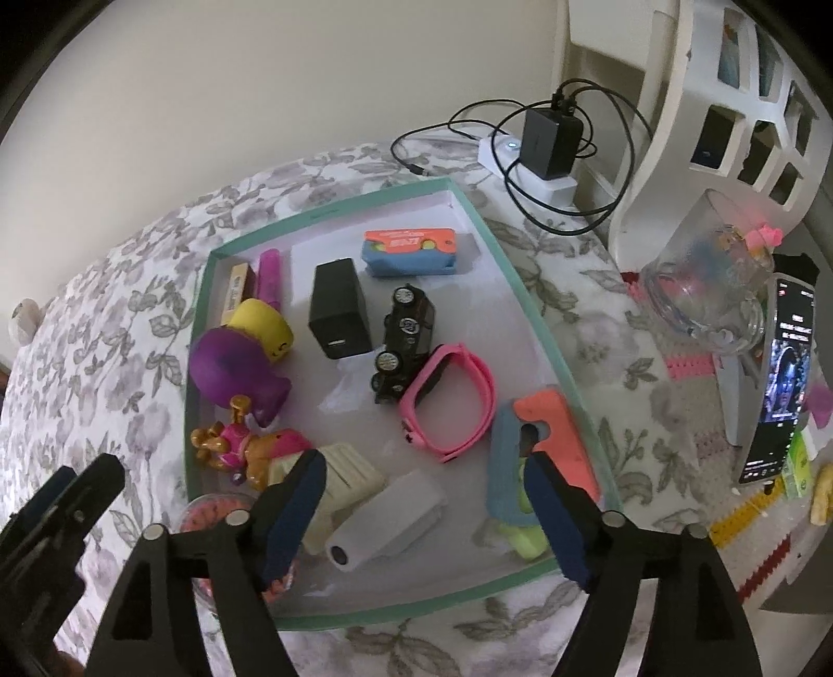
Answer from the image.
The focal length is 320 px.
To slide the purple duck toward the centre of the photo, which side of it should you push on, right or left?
left
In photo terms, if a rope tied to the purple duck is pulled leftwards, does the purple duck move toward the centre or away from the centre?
away from the centre
